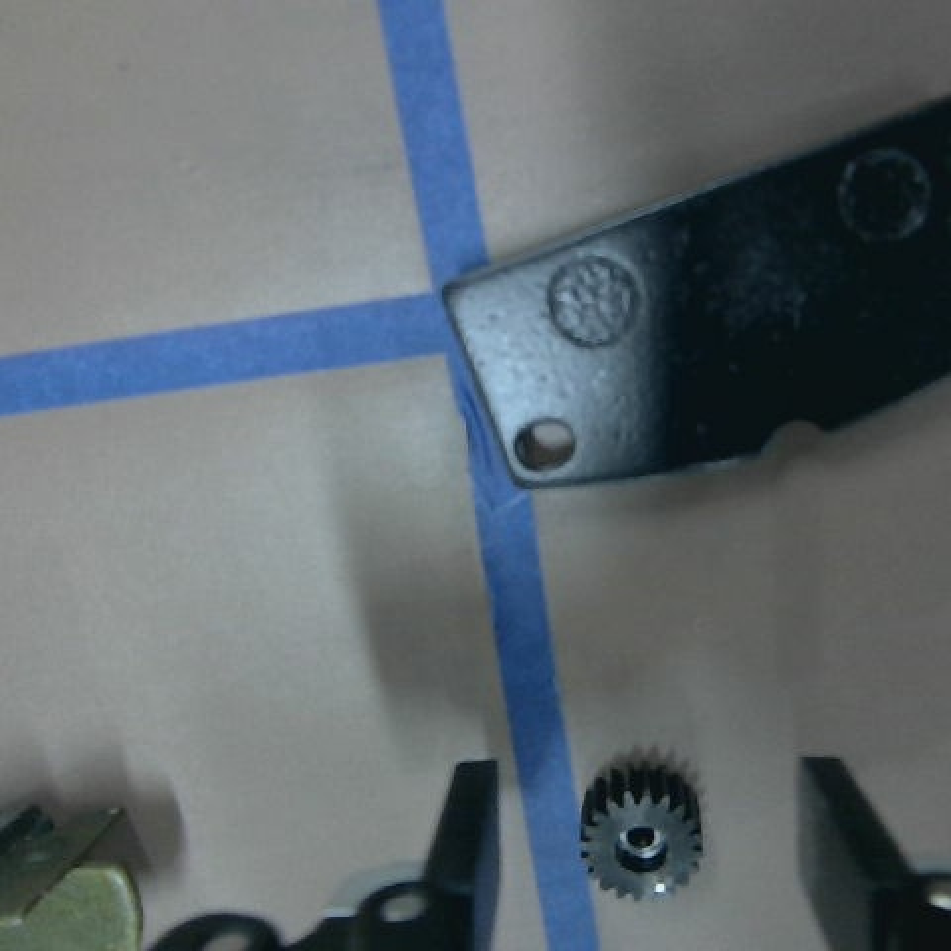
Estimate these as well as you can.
### The small dark toothed bearing gear located at (638, 817): how wide? Answer in a sentence.
The real-world width of the small dark toothed bearing gear located at (638, 817) is close to 0.021 m.

### Along the viewing direction, how far away is the small dark toothed bearing gear located at (638, 817)? Answer in a sentence.
The picture puts the small dark toothed bearing gear located at (638, 817) at a depth of 0.161 m.

